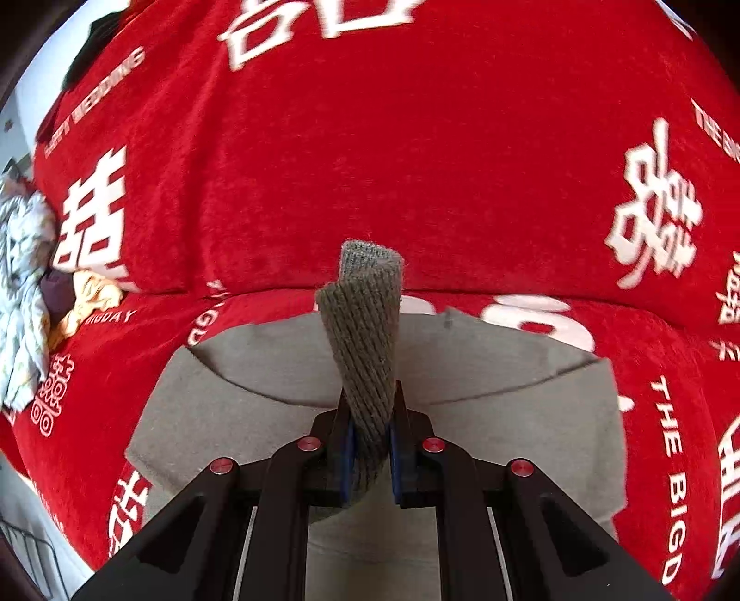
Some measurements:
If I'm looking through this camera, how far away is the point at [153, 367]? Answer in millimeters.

318 mm

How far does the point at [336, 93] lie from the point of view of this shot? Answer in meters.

0.199 m

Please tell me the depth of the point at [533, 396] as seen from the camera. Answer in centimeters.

21.2 cm

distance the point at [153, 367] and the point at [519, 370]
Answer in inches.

18.2 in

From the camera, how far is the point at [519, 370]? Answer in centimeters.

24.0 cm

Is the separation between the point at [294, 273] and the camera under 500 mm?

yes

